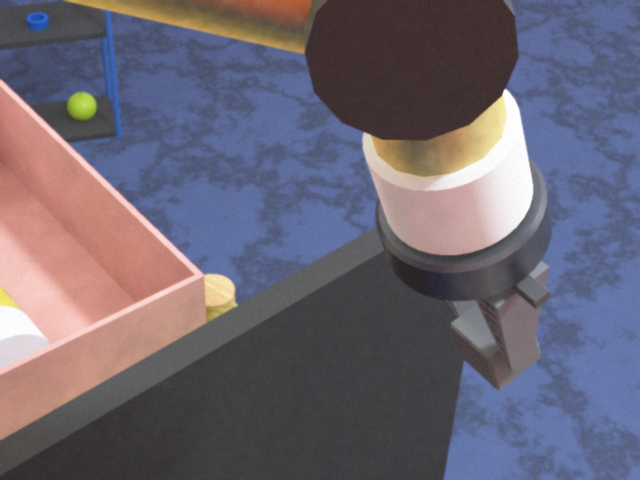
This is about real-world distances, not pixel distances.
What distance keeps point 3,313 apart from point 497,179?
2.017ft

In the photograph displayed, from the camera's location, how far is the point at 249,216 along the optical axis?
268.5cm

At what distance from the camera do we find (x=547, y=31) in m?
3.357

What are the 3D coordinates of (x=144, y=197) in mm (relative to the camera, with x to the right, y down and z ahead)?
(-407, -99, 2723)

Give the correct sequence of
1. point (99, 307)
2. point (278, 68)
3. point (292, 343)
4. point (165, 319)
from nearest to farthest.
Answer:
point (292, 343) < point (165, 319) < point (99, 307) < point (278, 68)

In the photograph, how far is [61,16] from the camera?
2.750m

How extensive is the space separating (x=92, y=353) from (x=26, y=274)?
23.3cm

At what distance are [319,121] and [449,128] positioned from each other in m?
2.564

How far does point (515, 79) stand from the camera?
316.1cm

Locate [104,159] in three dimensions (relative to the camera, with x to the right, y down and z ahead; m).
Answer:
(-0.519, -0.194, 2.827)

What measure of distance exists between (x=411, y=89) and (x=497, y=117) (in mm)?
64

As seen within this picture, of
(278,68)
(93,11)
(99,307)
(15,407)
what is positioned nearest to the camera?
(15,407)

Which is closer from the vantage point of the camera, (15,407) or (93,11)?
(15,407)

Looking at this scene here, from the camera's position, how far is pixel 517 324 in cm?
55.9

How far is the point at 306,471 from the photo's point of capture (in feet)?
2.690

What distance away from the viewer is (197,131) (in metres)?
2.927

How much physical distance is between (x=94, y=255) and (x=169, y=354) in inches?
20.41

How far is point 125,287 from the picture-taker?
3.695 feet

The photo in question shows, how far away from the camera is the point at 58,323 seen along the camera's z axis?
109.6 cm

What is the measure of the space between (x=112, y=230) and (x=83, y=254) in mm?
90

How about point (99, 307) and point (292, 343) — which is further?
point (99, 307)

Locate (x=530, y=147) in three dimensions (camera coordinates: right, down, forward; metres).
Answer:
(0.525, -0.231, 2.928)
